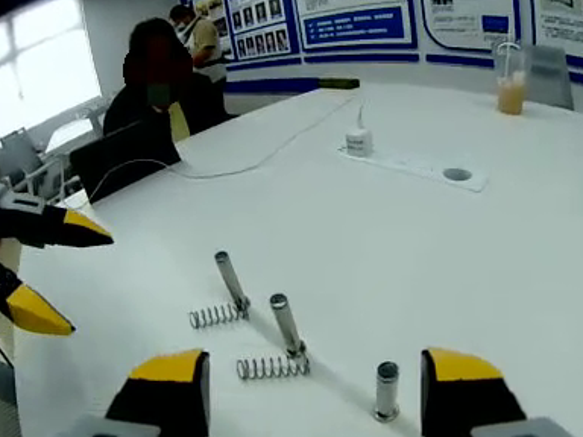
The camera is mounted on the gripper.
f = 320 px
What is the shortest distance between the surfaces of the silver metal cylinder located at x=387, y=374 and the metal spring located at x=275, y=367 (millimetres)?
57

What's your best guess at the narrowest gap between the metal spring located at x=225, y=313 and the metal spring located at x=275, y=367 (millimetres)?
48

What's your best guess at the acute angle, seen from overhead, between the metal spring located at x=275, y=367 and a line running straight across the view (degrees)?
2

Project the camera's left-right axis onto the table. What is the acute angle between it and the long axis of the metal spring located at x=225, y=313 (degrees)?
10

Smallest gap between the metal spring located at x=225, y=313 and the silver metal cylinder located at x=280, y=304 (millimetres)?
58

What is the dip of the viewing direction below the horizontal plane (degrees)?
32

